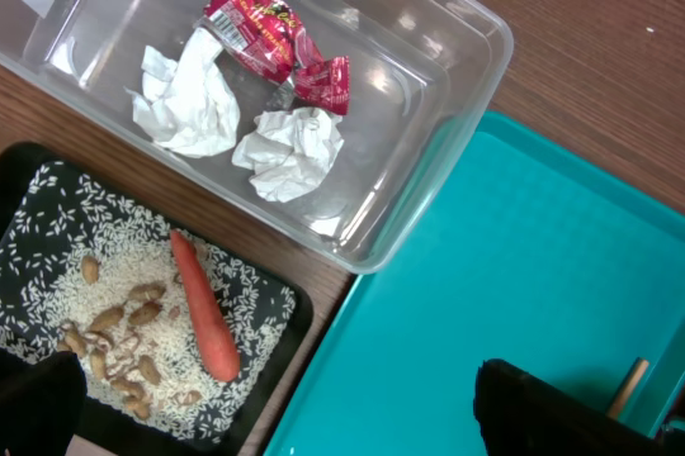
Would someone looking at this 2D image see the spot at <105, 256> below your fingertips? No.
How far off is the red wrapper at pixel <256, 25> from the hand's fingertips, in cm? The distance separating the red wrapper at pixel <256, 25> from the fingertips is 29.3 centimetres.
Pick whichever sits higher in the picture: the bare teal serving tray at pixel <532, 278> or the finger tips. In the picture, the bare teal serving tray at pixel <532, 278> appears higher than the finger tips.
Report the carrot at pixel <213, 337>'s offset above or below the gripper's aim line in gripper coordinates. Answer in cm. The gripper's vertical error to the carrot at pixel <213, 337>, expressed in its own frame, is 15.0 centimetres down.
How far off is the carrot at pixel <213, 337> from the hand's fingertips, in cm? The distance separating the carrot at pixel <213, 337> from the fingertips is 24.5 centimetres.
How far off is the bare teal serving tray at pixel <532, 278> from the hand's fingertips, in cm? The distance separating the bare teal serving tray at pixel <532, 278> from the fingertips is 35.4 centimetres.
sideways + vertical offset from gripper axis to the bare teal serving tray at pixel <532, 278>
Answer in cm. Aligning the claw with the bare teal serving tray at pixel <532, 278> in the gripper frame takes 22.4 centimetres right and 12.9 centimetres down.
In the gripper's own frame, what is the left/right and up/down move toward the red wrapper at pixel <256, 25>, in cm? To center the red wrapper at pixel <256, 25> on the tool axis, the gripper moves 2.0 centimetres left and 7.4 centimetres up.
